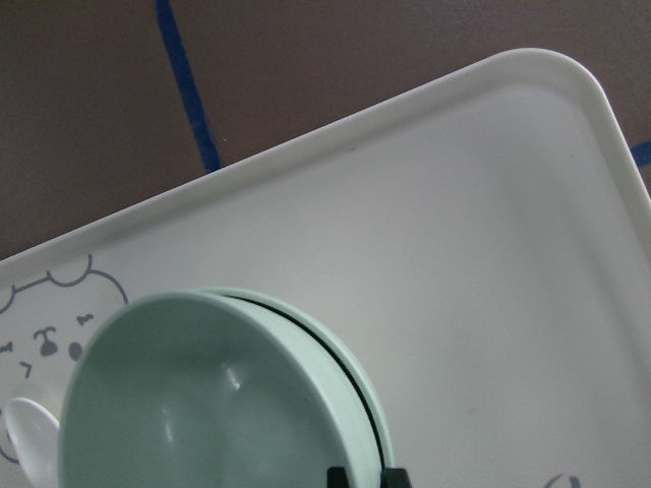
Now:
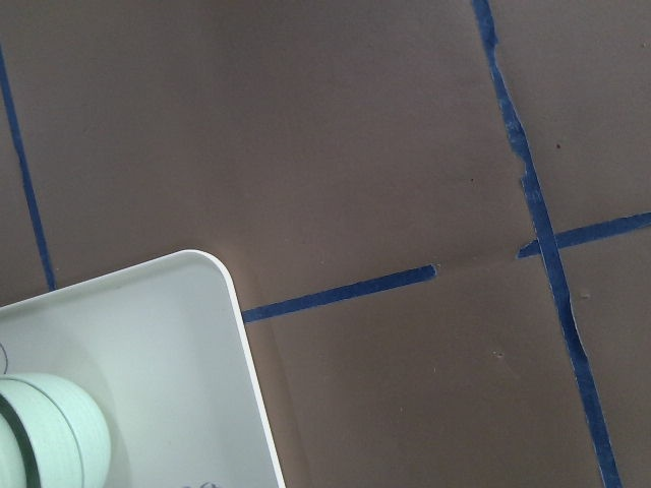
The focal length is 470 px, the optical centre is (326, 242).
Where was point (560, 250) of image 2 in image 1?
out of view
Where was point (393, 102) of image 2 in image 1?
out of view
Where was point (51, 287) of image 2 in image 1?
[212, 170]
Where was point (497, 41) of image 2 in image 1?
out of view
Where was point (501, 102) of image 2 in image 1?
out of view
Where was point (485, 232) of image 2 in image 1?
out of view
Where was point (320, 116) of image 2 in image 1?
out of view
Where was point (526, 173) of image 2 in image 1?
out of view
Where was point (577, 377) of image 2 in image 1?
out of view
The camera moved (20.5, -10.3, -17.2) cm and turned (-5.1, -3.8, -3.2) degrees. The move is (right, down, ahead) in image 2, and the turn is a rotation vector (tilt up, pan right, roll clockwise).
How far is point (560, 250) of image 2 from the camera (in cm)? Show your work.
Match in image 1: out of view, so can't triangulate
Depth by eye ≈ 29.9 cm
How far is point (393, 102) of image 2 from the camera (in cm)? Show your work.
Match in image 1: out of view, so can't triangulate
Depth by eye ≈ 32.7 cm
